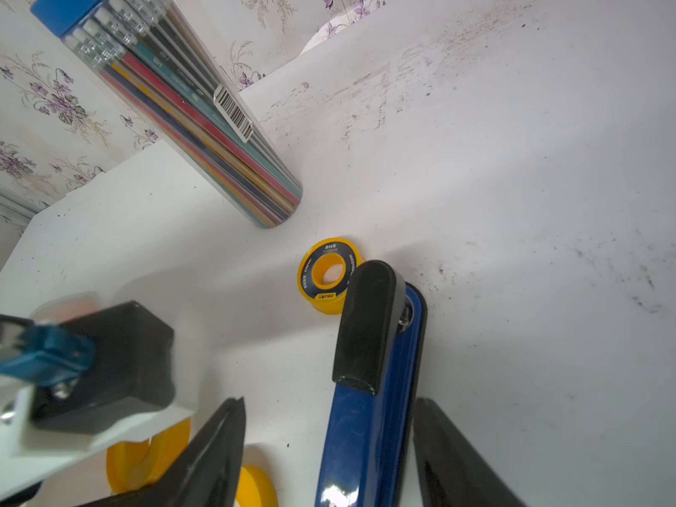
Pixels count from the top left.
Prompt: If the black-yellow roll near (327, 273) were put where the blue-and-black stapler near (375, 396) is and the blue-and-black stapler near (375, 396) where the black-yellow roll near (327, 273) is, would the blue-and-black stapler near (375, 396) be moving away from the camera?
Response: yes

Prompt: If this photo were flipped upside down, would the blue-and-black stapler near (375, 396) appear above the black-yellow roll near (327, 273)?
Response: yes

Prompt: In a camera coordinate system whose z axis points into the scene, would the blue-and-black stapler near (375, 396) sit at a higher z than the black-yellow roll near (327, 273)?
Response: no

